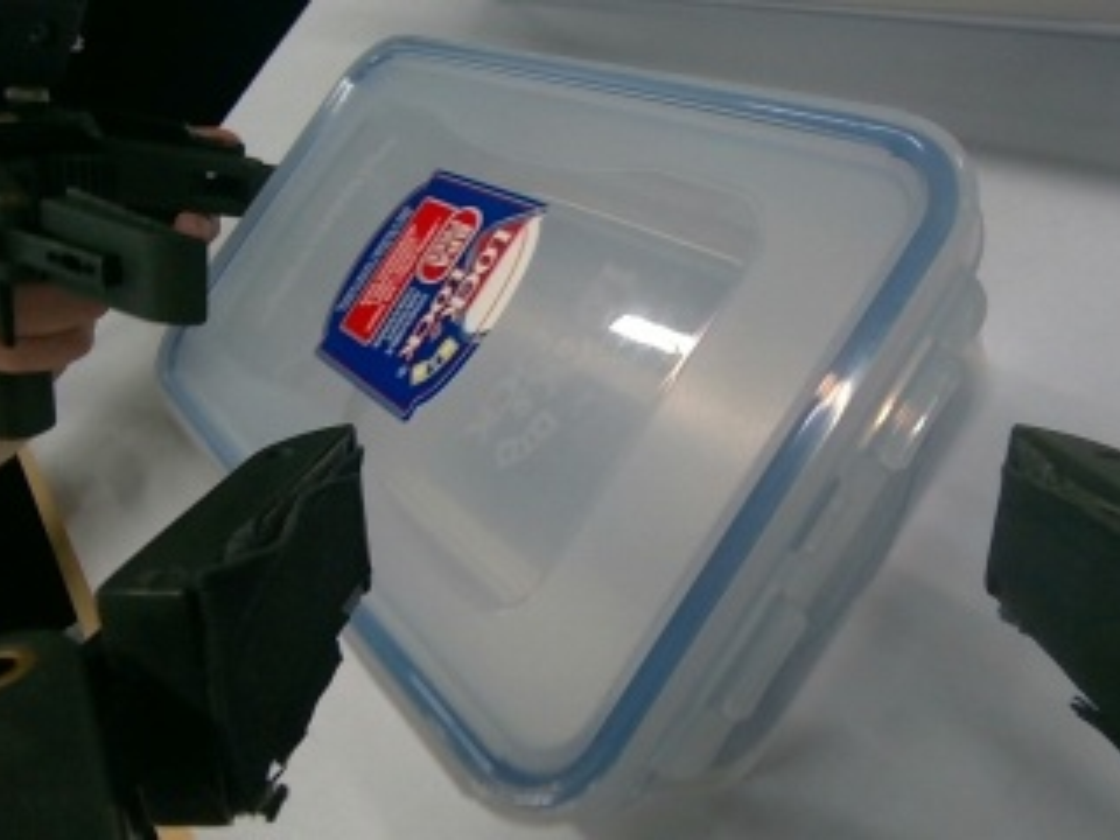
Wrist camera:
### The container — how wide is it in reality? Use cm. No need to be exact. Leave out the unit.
12

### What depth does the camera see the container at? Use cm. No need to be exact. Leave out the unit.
12

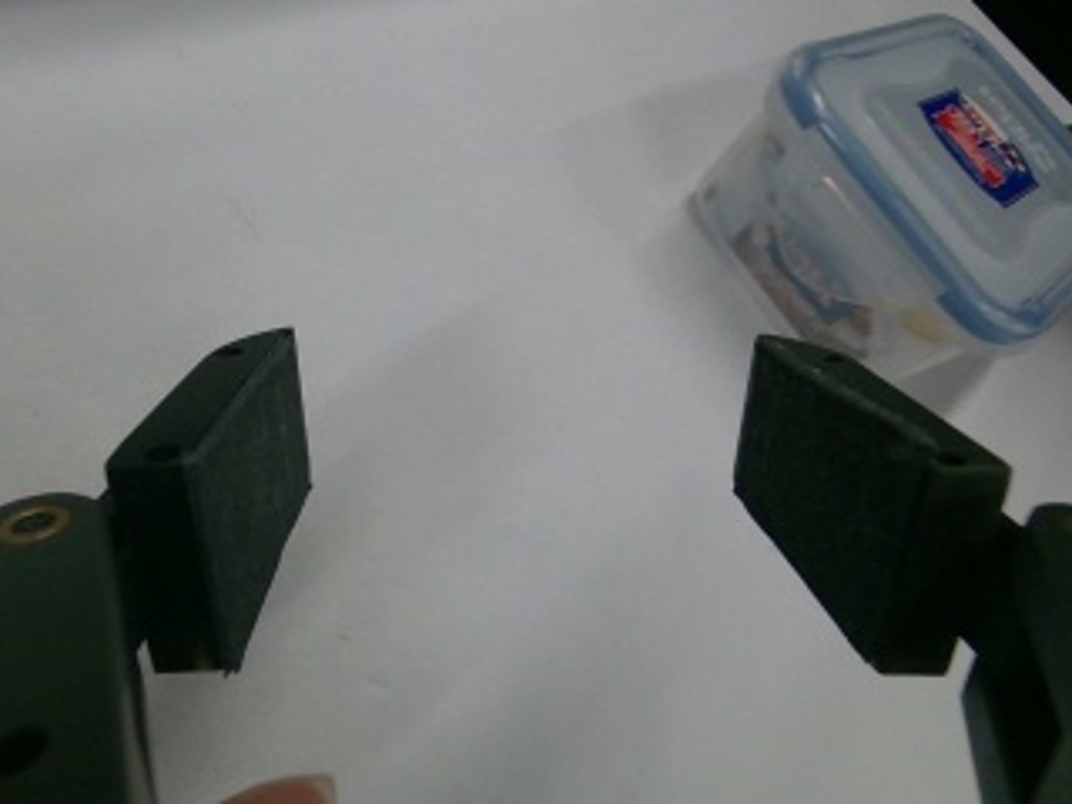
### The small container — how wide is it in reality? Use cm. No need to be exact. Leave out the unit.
9

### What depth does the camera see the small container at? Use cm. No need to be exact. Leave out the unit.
18

